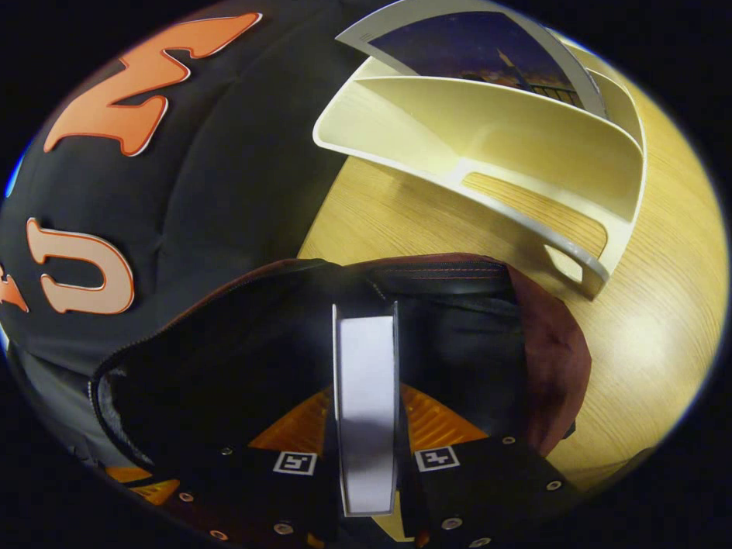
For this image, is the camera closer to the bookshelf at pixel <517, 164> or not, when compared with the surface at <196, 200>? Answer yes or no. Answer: yes
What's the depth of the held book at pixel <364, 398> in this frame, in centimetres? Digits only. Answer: 11.2
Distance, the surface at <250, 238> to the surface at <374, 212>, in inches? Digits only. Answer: 9.9
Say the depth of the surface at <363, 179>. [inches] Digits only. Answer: 16.9
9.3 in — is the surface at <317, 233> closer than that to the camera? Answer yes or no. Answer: no
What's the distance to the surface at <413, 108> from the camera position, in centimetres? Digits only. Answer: 18.9
